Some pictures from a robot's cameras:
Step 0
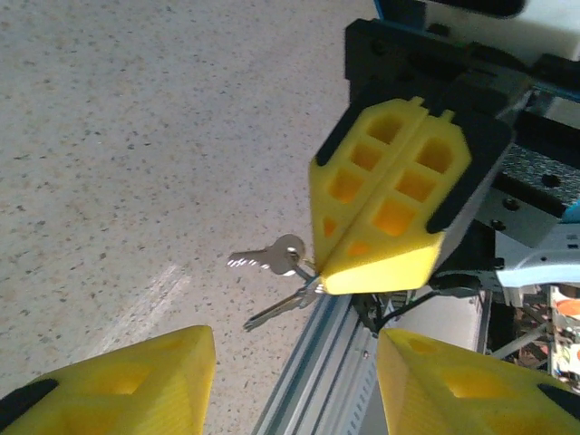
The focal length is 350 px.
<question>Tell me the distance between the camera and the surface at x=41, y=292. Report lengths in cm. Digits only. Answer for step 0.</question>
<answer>18.3</answer>
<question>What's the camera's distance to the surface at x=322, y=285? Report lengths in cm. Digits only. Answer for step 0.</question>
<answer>11.5</answer>
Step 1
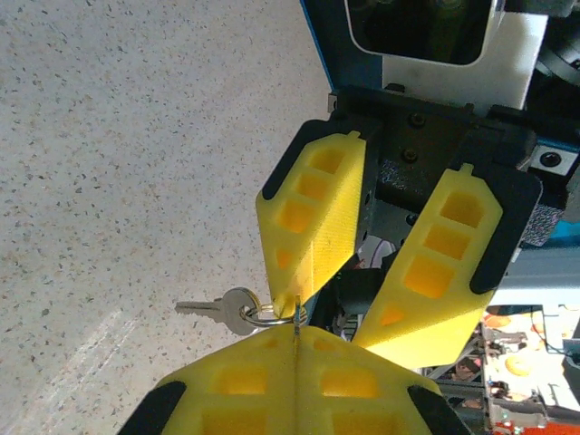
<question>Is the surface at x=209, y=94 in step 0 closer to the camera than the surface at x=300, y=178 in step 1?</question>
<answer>No</answer>
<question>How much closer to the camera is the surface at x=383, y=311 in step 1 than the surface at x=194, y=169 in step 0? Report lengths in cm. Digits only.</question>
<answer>16.9</answer>
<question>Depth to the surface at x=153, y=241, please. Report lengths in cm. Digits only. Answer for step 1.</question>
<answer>25.3</answer>
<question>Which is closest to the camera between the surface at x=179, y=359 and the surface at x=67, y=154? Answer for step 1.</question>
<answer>surface at x=67, y=154</answer>
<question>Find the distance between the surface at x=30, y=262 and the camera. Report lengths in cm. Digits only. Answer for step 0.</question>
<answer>18.0</answer>
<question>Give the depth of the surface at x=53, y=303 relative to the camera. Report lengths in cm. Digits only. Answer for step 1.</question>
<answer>19.0</answer>
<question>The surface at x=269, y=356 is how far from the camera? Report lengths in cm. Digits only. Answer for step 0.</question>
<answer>31.2</answer>
